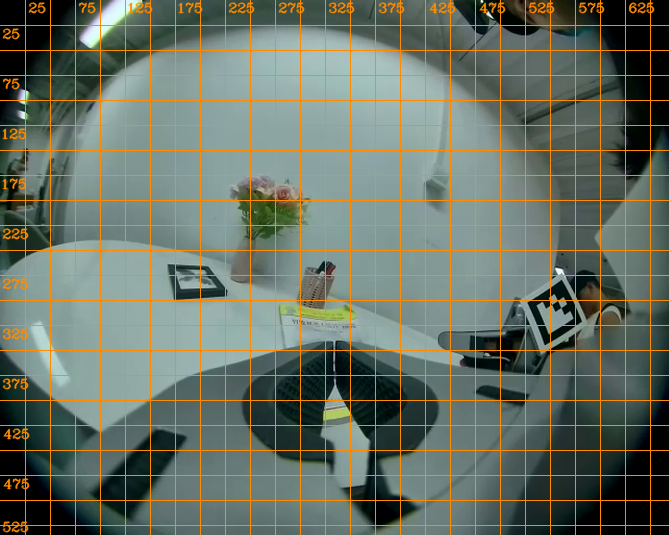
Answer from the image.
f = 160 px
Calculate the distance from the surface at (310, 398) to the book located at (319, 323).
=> Estimated: 25.8 centimeters.
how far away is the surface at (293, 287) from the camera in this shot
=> The depth is 52.9 centimeters.
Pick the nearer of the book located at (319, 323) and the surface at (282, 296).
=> It looks like the book located at (319, 323) is nearer.
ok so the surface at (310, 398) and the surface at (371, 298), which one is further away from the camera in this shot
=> That's the surface at (371, 298).
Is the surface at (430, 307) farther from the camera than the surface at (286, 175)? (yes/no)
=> yes
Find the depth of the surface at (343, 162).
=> The camera is 51.1 centimeters from the surface at (343, 162).
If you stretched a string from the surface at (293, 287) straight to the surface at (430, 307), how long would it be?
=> Best guess: 60.3 centimeters.
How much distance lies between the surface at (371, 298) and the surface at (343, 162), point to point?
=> Straight line: 52.3 centimeters.
